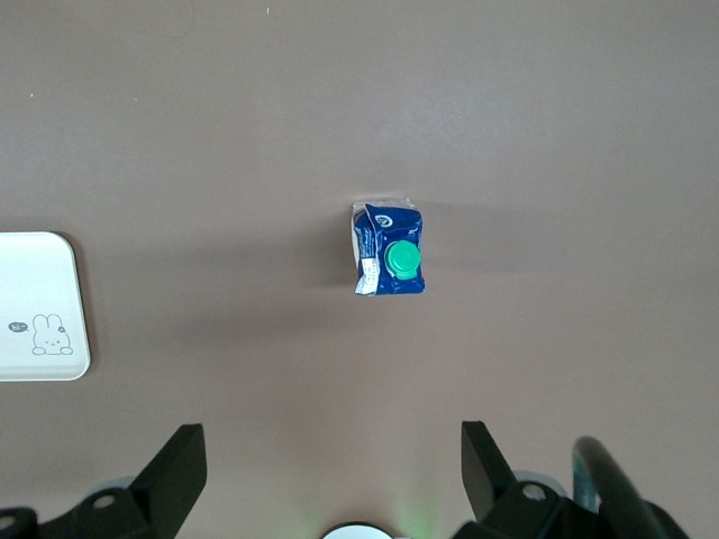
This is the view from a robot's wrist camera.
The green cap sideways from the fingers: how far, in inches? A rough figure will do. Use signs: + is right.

2

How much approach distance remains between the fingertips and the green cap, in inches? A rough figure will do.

9

